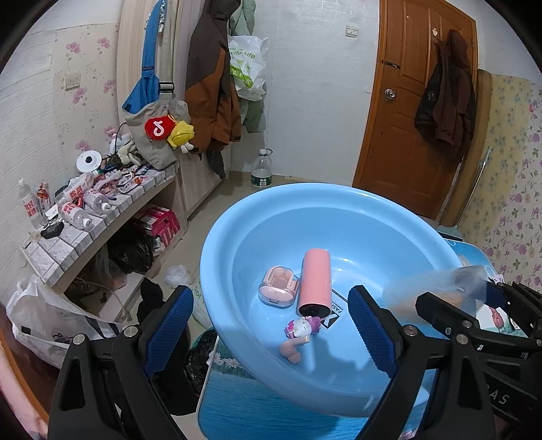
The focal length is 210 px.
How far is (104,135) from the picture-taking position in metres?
0.76

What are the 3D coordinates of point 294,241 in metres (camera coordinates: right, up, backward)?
(0.029, -0.015, -0.259)

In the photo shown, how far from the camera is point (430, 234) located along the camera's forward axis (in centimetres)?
19.4

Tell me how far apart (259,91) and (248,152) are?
2.141ft

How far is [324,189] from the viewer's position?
258mm

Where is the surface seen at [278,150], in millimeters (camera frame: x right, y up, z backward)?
(59, 597, -1503)

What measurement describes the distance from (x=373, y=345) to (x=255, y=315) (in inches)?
5.70

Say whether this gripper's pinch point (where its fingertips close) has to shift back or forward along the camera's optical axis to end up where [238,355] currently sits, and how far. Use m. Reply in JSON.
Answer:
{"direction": "back", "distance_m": 0.040}

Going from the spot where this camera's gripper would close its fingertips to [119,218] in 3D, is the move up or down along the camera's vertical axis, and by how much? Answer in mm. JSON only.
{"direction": "up", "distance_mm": 74}

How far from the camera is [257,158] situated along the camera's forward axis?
148.2cm

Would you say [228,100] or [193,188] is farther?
[193,188]

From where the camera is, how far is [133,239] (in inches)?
31.27

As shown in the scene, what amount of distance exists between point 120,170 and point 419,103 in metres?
1.87

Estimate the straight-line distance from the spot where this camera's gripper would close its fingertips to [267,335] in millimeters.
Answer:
89

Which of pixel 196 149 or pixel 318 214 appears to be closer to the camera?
pixel 318 214

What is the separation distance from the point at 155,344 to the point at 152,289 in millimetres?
875

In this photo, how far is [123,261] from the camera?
727 millimetres

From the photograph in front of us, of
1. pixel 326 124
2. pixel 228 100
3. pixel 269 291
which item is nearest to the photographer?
pixel 269 291

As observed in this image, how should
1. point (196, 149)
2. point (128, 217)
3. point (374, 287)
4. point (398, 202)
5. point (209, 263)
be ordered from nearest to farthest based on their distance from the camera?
point (209, 263), point (374, 287), point (128, 217), point (196, 149), point (398, 202)

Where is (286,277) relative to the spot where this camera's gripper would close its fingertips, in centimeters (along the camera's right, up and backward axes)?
(1.8, -1.7, -9.0)

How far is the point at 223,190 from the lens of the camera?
1559 millimetres

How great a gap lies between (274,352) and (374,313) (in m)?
0.12

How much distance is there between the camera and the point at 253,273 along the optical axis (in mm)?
217

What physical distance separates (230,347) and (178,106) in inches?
35.98

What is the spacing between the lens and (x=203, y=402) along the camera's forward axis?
129 mm

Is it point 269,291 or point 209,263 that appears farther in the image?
point 269,291

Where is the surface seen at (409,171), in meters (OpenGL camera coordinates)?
(1.084, 0.450, -1.329)
